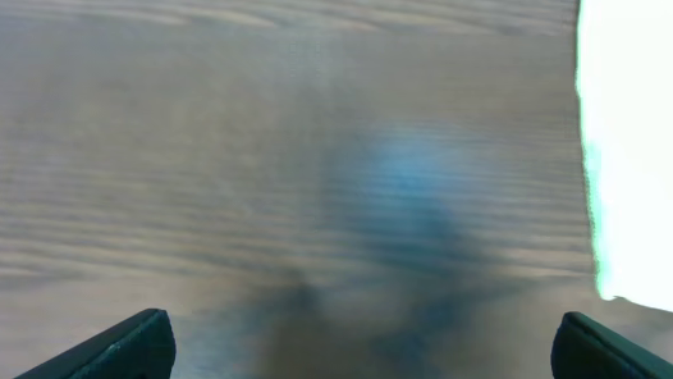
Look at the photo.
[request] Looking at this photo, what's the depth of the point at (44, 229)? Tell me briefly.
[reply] Close to 21.7 centimeters.
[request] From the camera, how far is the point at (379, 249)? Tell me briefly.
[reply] Roughly 21.4 centimeters.
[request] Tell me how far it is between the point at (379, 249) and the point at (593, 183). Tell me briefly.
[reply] 13.3 centimeters
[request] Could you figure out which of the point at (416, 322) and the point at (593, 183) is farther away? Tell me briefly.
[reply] The point at (593, 183) is the more distant one.
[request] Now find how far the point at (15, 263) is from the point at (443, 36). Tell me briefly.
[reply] Just about 28.5 centimeters.
